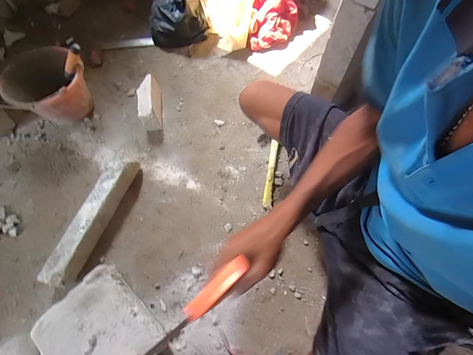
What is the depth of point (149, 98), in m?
0.837
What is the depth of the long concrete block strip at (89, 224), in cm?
71.5
